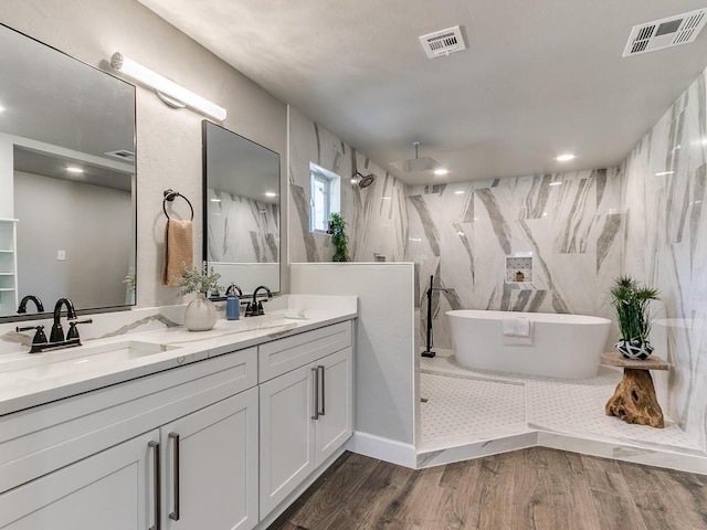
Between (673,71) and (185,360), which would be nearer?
(185,360)

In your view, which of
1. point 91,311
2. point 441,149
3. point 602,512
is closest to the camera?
point 91,311

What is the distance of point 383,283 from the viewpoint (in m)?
2.33

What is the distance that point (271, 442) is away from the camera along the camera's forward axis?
5.35 feet

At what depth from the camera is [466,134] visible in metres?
3.31

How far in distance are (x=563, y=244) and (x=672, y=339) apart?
85.8 inches

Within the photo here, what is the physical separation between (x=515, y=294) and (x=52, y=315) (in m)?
4.80

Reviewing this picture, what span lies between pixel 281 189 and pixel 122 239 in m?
1.23

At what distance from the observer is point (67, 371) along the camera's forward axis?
1.21 metres

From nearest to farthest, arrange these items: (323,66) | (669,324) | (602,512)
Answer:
(602,512) < (323,66) < (669,324)

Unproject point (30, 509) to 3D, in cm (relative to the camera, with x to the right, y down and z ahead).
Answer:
(-76, 58, 85)

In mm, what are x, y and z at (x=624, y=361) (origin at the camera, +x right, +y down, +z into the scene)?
(1966, 701, 2619)

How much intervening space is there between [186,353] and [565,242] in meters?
4.79

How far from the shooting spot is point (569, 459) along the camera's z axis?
7.64 feet

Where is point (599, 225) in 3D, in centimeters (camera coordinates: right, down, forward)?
(307, -49, 451)

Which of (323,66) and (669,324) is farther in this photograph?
(669,324)

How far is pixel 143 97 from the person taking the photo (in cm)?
171

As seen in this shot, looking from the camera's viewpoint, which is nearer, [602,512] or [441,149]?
[602,512]

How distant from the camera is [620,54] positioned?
2.09 metres

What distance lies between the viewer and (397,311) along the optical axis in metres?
2.29

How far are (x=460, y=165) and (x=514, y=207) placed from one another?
117cm

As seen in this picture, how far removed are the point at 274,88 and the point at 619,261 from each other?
4398 mm

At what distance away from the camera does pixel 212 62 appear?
211 centimetres
